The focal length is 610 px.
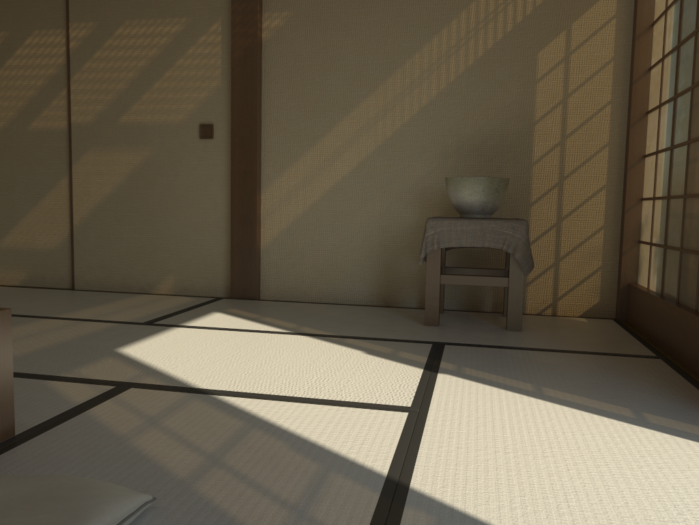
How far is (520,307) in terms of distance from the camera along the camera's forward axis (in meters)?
3.21

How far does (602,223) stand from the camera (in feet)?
12.1

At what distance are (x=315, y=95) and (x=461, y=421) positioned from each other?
275cm

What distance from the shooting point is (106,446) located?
1590mm

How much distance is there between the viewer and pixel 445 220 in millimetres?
3243

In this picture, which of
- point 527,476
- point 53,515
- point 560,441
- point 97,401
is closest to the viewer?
point 53,515

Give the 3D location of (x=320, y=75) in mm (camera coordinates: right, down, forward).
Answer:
(-191, -1229, 3986)

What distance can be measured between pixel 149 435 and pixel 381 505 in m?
0.73

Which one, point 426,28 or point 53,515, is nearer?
point 53,515

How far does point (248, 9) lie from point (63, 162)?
1792 millimetres

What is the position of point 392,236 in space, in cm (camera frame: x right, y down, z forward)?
(28, -17, 398)

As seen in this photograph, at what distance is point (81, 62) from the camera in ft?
14.3

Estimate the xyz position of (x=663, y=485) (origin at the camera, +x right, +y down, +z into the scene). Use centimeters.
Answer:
(74, 52, 143)

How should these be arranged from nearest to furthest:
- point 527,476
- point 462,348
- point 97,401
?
point 527,476 < point 97,401 < point 462,348

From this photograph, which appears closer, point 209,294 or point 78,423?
point 78,423

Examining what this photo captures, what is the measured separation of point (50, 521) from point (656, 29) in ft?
12.2

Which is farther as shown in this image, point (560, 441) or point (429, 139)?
point (429, 139)

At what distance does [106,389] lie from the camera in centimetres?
207

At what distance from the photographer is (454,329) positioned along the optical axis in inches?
127

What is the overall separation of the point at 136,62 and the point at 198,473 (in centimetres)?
358

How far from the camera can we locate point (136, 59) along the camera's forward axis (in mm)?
4255

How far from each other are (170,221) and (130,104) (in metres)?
0.88

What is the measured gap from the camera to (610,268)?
12.2 feet
